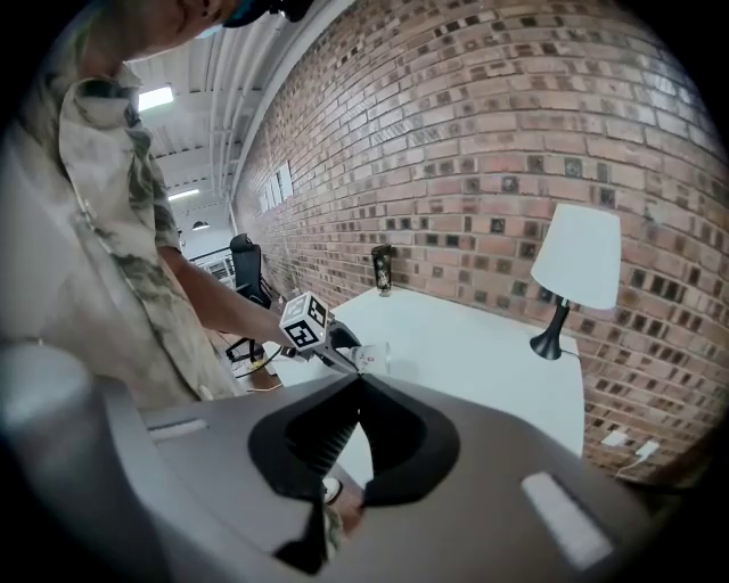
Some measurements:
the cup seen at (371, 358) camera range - 36cm
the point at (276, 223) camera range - 175cm
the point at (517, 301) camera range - 44cm
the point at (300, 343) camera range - 30cm
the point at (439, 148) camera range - 44cm
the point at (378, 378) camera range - 10cm
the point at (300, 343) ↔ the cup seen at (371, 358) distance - 16cm
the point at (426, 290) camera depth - 69cm
